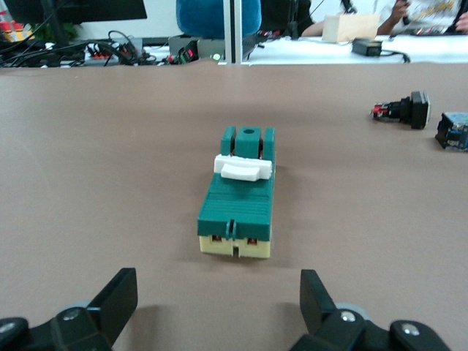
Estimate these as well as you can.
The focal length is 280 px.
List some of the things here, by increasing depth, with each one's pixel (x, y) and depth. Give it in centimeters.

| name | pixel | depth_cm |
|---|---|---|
| green circuit breaker | [235, 216] | 16.7 |
| blue electronic component | [453, 128] | 28.5 |
| black power adapter | [365, 47] | 83.1 |
| cardboard box | [341, 28] | 105.7 |

